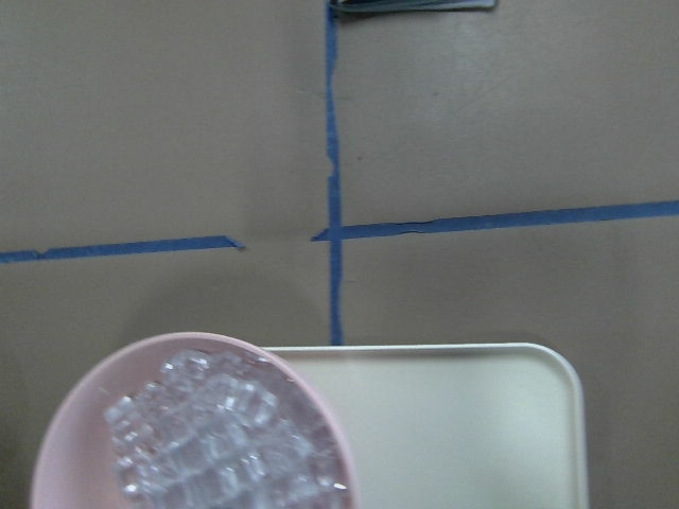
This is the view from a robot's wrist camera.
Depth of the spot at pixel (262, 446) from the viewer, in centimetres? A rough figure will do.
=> The estimated depth of the spot at pixel (262, 446) from the camera is 31 centimetres.
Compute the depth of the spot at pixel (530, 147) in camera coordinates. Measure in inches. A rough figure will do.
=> The estimated depth of the spot at pixel (530, 147) from the camera is 14 inches.
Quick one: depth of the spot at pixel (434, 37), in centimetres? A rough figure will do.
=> Relative to the camera, the spot at pixel (434, 37) sits at a depth of 38 centimetres.
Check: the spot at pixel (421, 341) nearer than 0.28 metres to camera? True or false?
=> False.
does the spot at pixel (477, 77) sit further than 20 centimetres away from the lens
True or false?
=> True.
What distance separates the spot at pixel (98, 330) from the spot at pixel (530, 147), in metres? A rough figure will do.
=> From the spot at pixel (98, 330) to the spot at pixel (530, 147) it is 0.37 metres.
